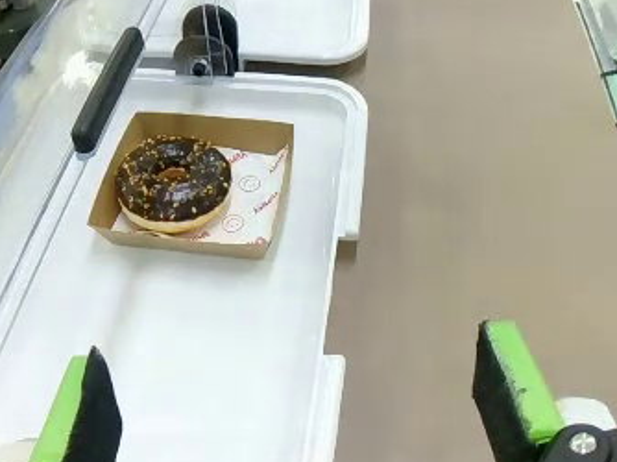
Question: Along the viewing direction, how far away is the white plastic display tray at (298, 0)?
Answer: Roughly 77.4 cm from the viewpoint.

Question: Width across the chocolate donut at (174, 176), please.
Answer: I'd say 9.3 cm.

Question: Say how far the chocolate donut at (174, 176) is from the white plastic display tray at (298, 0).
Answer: Around 33.1 cm.

